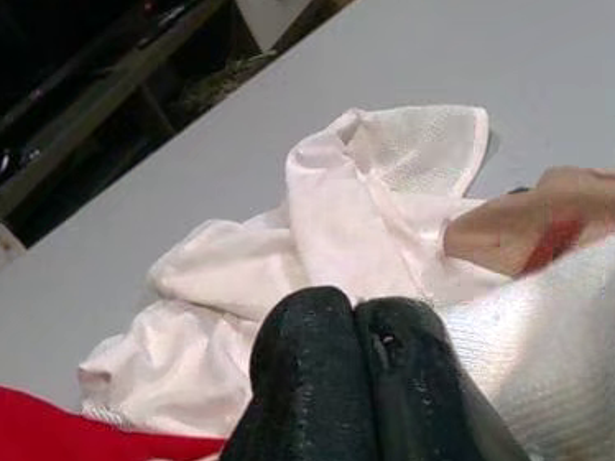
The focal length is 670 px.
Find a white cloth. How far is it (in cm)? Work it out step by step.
Location: (375, 183)
Endpoints: (81, 385), (478, 169)
Span in pixels = √((478 - 81)² + (385 - 169)²) = 452 px
Physical span ≈ 26.7 cm
Depth = focal length × physical span / span in pixels = 670 × 26.7 / 452 = 39.6 cm
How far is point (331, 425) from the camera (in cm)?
6.4
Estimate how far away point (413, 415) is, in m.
0.065
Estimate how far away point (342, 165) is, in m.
0.434
